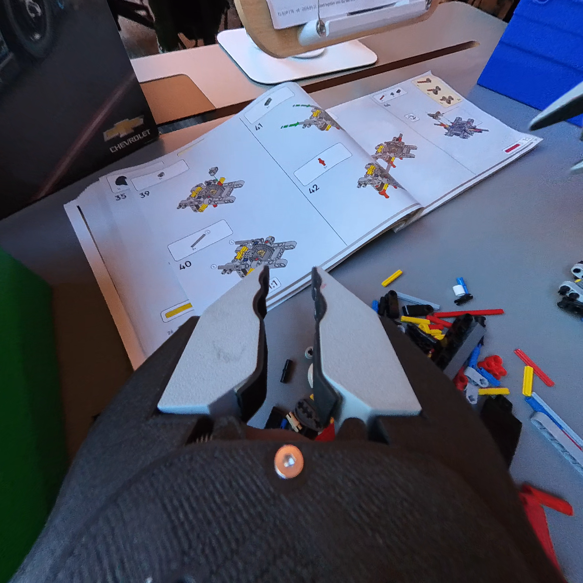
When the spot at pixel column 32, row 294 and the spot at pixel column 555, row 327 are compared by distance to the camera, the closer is the spot at pixel column 32, row 294.
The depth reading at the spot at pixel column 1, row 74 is 16.8 centimeters.
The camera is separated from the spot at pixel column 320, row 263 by 20.5 centimeters.
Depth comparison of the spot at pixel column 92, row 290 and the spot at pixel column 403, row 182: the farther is the spot at pixel column 403, row 182.
